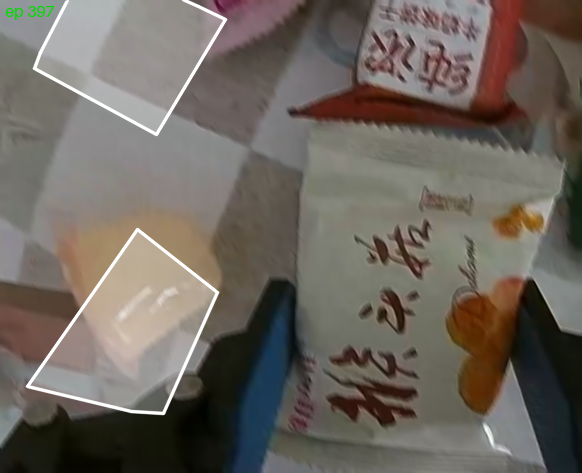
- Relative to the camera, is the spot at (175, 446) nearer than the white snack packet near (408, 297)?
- yes
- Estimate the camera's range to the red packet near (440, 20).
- approximately 115 millimeters
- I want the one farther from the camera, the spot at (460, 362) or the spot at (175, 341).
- the spot at (175, 341)
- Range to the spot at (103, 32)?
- approximately 157 millimeters
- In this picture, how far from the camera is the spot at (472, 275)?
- approximately 104 millimeters
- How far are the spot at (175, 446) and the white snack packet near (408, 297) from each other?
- approximately 59 millimeters
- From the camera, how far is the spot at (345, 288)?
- approximately 109 millimeters
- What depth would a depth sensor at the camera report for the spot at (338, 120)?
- approximately 127 millimeters
